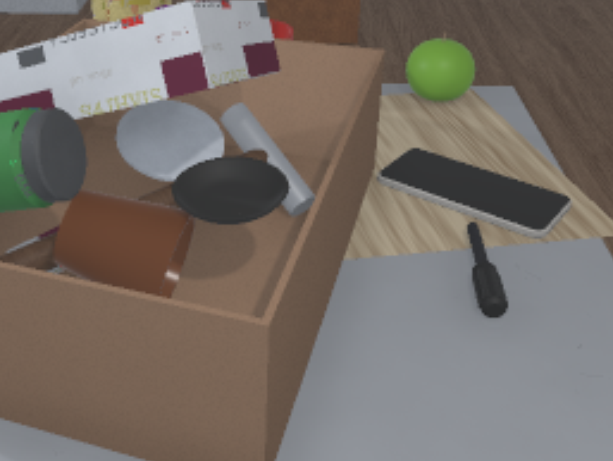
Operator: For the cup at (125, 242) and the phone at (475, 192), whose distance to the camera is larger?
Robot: The phone.
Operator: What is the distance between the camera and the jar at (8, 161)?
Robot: Approx. 54.6 cm.
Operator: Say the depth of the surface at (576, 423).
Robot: Approx. 57.2 cm.
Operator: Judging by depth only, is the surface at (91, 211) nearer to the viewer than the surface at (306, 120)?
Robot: Yes.
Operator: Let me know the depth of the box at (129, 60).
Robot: Approx. 57.3 cm.
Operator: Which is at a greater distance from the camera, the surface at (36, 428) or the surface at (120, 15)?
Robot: The surface at (120, 15).
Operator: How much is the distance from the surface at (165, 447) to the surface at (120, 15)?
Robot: Approx. 50.6 cm.
